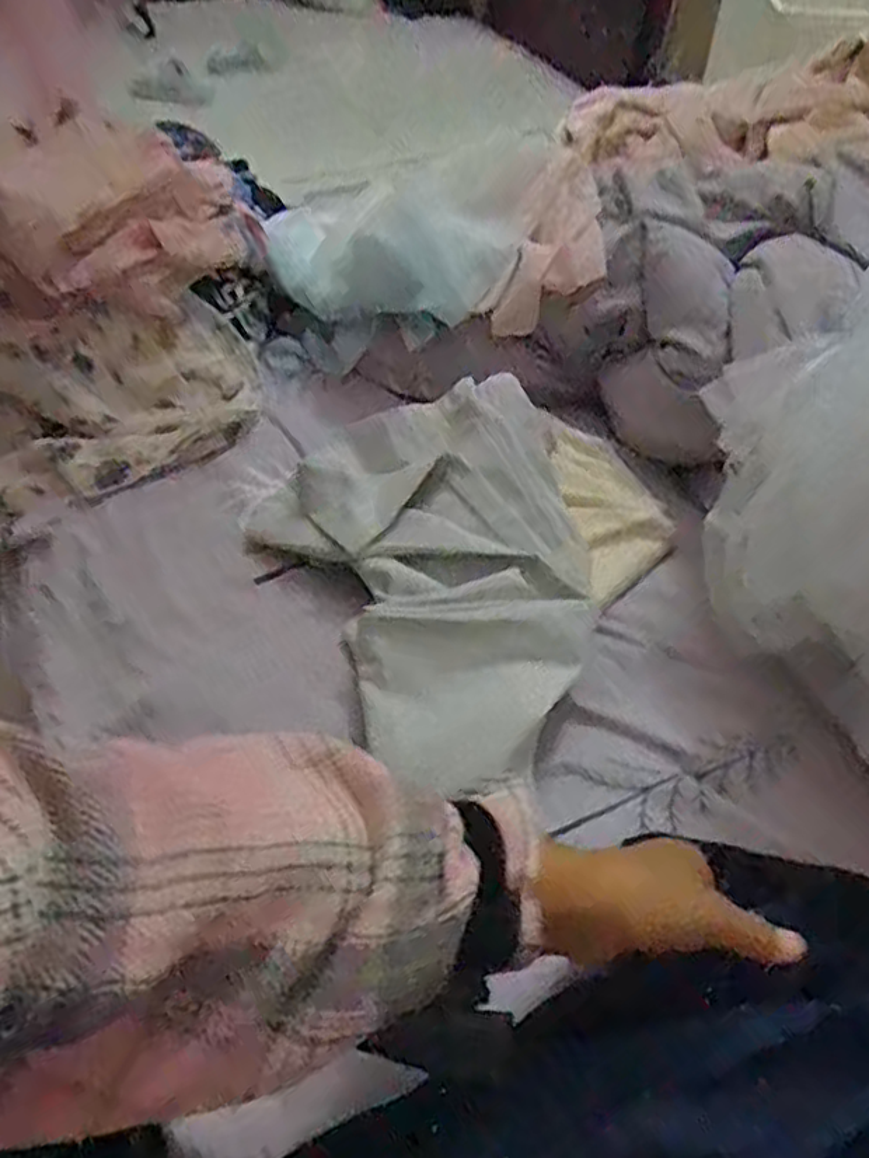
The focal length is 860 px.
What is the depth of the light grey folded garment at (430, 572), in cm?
63.6
